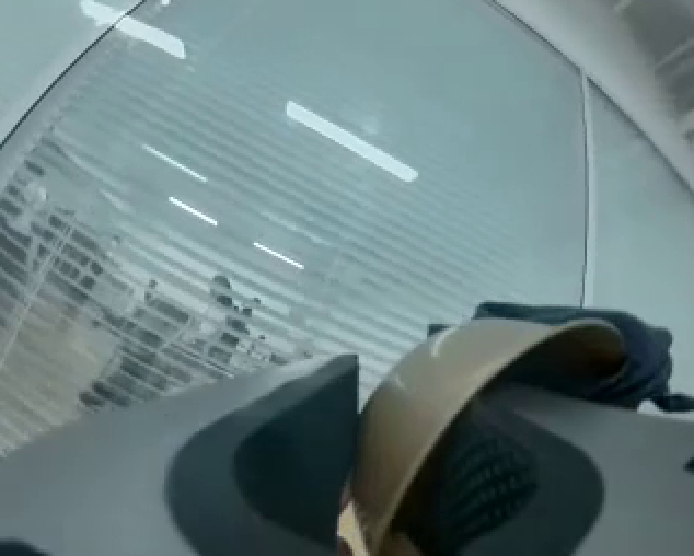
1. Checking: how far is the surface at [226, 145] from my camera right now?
451 millimetres
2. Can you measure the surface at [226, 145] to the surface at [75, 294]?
290 millimetres
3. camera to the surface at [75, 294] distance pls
373 millimetres
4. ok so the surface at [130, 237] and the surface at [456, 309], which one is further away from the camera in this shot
the surface at [456, 309]
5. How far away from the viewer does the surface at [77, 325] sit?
371 millimetres
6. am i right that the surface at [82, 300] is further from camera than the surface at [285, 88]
no
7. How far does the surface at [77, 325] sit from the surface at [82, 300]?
31 millimetres
